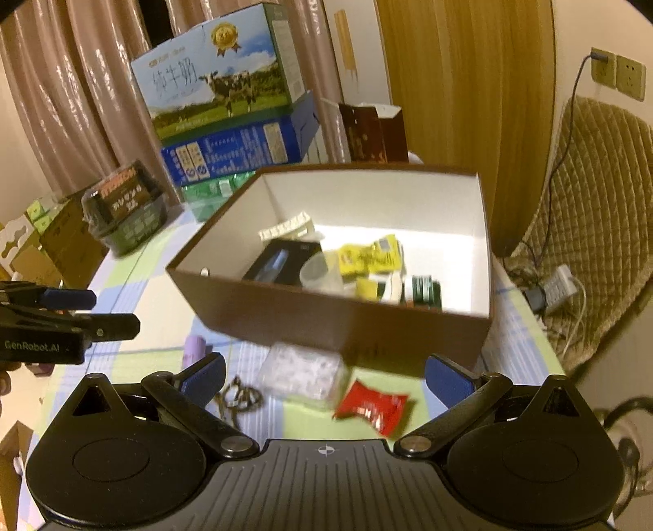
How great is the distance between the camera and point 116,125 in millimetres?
1167

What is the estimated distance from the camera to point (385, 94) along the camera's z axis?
1.993ft

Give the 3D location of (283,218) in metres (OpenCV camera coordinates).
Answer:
(-0.076, -0.117, 0.543)

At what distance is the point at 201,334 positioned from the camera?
0.410 meters

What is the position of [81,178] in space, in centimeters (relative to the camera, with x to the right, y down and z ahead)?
(-151.2, -64.6, 135.7)

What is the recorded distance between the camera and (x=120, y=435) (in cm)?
5.0

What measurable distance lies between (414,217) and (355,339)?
24.9 centimetres

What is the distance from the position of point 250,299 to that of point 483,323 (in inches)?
8.37

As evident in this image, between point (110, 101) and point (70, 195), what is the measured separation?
0.733m

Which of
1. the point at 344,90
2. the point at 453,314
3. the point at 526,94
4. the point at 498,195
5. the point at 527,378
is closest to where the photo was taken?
the point at 453,314

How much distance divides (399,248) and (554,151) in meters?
0.617

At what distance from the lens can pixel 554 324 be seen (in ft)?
2.044

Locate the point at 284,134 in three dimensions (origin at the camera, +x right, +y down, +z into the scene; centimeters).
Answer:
(-6.9, -25.1, 47.1)

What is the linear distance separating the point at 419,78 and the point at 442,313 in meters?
0.606

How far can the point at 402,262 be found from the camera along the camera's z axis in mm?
414

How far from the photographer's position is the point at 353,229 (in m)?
0.504

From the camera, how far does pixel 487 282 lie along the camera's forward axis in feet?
0.809

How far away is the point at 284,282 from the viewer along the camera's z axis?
0.379 meters

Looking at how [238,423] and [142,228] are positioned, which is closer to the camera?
[238,423]

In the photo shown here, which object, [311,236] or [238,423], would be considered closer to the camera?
[238,423]

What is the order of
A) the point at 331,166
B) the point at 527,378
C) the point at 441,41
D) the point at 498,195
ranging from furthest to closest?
the point at 498,195 → the point at 441,41 → the point at 331,166 → the point at 527,378

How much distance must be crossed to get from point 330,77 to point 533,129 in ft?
3.119

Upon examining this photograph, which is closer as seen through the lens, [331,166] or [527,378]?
[527,378]
